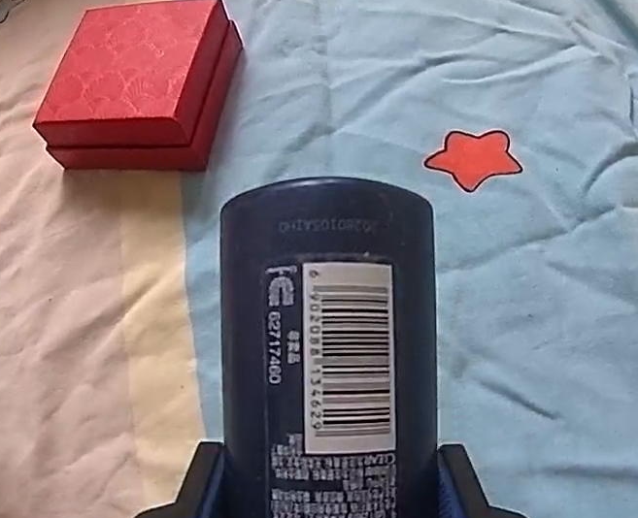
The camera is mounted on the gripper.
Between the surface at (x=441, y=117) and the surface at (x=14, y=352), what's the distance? 7.6 inches
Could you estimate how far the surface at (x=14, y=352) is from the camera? 8.5 inches
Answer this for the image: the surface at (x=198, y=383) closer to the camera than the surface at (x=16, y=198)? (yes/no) yes
